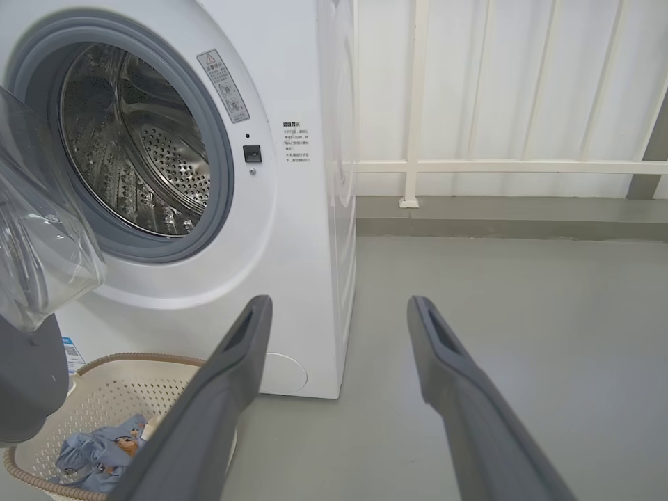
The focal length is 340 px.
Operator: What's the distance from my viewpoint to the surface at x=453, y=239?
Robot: 1.158 m.
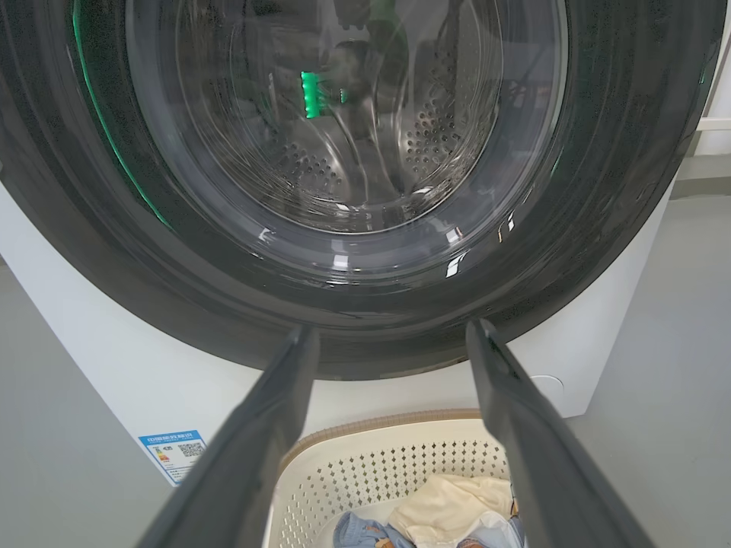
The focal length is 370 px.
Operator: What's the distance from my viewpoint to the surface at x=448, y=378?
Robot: 0.432 m.
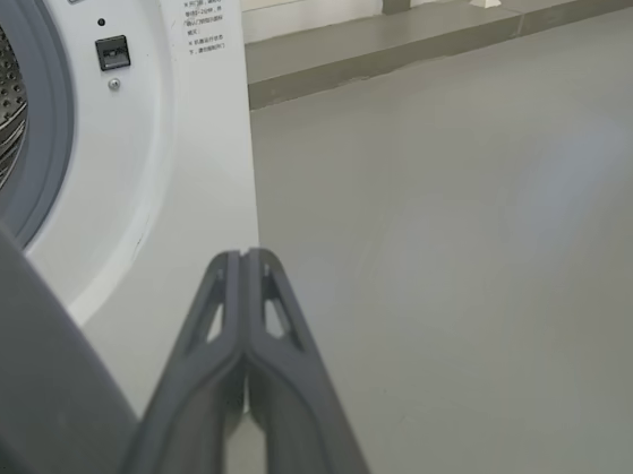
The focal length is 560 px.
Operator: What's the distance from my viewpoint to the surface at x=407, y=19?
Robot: 1.522 m.
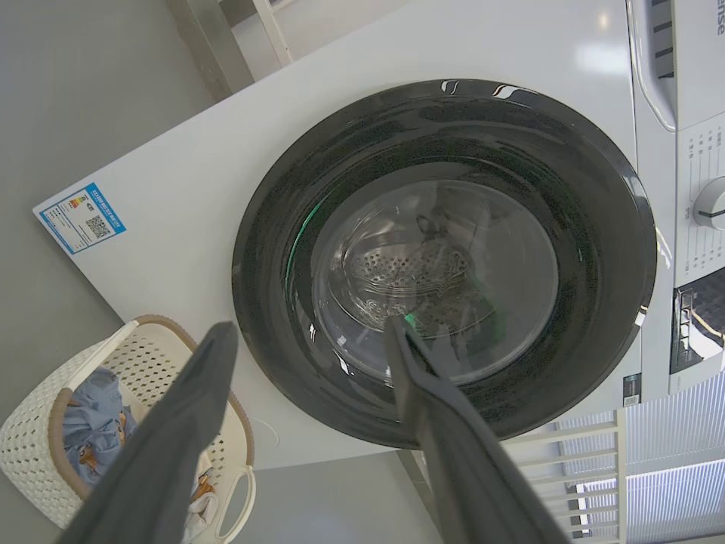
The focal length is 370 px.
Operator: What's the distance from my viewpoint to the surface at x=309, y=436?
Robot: 0.625 m.
